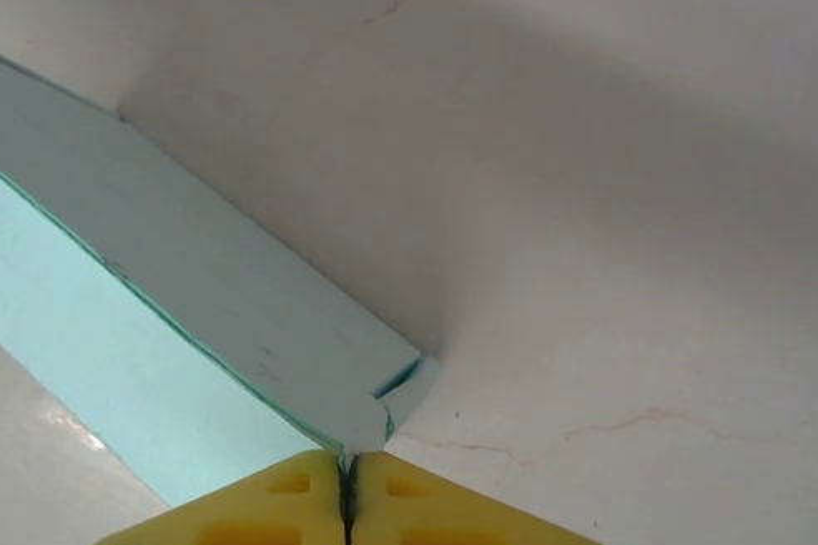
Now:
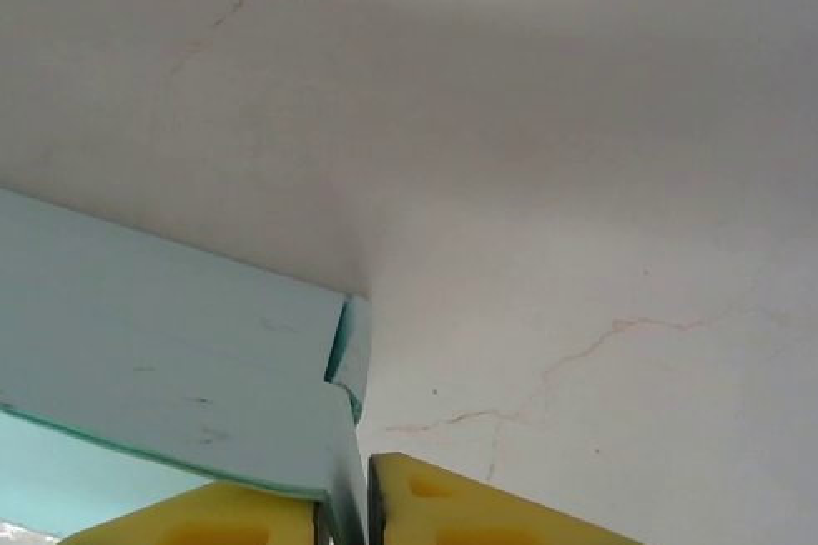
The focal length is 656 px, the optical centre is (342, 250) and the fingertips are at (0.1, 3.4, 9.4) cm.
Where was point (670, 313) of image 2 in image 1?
[713, 418]
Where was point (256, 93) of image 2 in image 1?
[381, 96]
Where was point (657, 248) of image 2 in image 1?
[719, 351]
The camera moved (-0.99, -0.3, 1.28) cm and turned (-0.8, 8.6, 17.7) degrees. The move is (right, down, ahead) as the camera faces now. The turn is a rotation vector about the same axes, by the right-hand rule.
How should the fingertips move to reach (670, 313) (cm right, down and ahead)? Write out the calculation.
Same point in image 1: (713, 418)
Lens distortion: small
With the camera's turn undone = (713, 418) rotated by (0.8, -8.6, -17.7) degrees = (622, 299)
Shift in x = 622 - 670 = -48 px
Pixels from centre = 622 - 342 = 280 px
Depth = (focal length * move right - pixels from centre * move ahead) / shift = (656 * (-0.99) - 280 * 1.28) / (-48) = (-649.44 - 358.4) / (-48) = -1007.84 / (-48) = 21.0 cm
Right of the camera = (x - centre x) * depth / focal length = (670 - 342) * 21.0 / 656 = 10.5 cm
Down from the camera = (y - centre y) * depth / focal length = (313 - 250) * 21.0 / 656 = 2.0 cm
Offset = (right, down, depth) - fingertips = (10.5, 2.0, 21.0) - (0.1, 3.4, 9.4) = (10.4, -1.4, 11.6) cm
Would closing now pinch that exact spot? no
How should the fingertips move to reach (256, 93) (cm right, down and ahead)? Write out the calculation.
Same point in image 1: (381, 96)
Lens distortion: small
With the camera's turn undone = (381, 96) rotated by (0.8, -8.6, -17.7) degrees = (233, 96)
Shift in x = 233 - 256 = -23 px
Pixels from centre = 233 - 342 = -109 px
Depth = (focal length * move right - pixels from centre * move ahead) / shift = (656 * (-0.99) - (-109) * 1.28) / (-23) = (-649.44 - (-139.52)) / (-23) = -509.92 / (-23) = 22.2 cm
Right of the camera = (x - centre x) * depth / focal length = (256 - 342) * 22.2 / 656 = -2.9 cm
Down from the camera = (y - centre y) * depth / focal length = (93 - 250) * 22.2 / 656 = -5.3 cm
Offset = (right, down, depth) - fingertips = (-2.9, -5.3, 22.2) - (0.1, 3.4, 9.4) = (-3.0, -8.7, 12.8) cm
Would closing now pinch that exact spot? no
